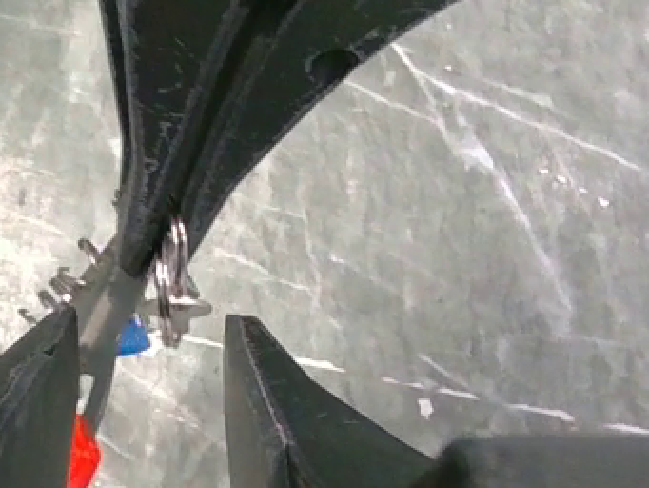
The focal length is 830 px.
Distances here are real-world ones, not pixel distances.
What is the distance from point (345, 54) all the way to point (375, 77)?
0.284m

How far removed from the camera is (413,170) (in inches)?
15.82

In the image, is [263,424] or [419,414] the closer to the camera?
[263,424]

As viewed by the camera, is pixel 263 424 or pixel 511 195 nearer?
pixel 263 424

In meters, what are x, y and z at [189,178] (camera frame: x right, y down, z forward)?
(-0.027, -0.013, 0.161)

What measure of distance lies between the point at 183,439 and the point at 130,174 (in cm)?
21.6

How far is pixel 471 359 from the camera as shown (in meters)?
0.380

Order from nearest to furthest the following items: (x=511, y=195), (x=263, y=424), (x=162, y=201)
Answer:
(x=263, y=424) < (x=162, y=201) < (x=511, y=195)

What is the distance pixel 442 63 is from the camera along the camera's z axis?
0.419 m

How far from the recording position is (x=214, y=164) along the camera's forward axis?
0.157m

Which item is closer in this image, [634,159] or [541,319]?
[541,319]

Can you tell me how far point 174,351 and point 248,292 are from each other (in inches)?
1.69

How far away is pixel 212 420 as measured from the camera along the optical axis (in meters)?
0.359

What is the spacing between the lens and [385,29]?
5.02 inches

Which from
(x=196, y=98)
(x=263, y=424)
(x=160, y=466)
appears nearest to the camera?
(x=263, y=424)

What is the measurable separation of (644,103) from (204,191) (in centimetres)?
31.9

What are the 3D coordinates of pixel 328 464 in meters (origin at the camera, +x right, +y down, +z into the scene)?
(0.000, 0.021, 0.080)

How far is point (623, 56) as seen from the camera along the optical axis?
16.95 inches

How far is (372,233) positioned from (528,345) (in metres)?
0.084

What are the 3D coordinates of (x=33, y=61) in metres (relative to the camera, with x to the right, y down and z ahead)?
(-0.147, -0.092, 0.397)

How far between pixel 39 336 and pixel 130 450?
23.8 centimetres

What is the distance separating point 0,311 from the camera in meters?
0.361

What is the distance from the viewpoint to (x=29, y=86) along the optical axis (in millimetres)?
393
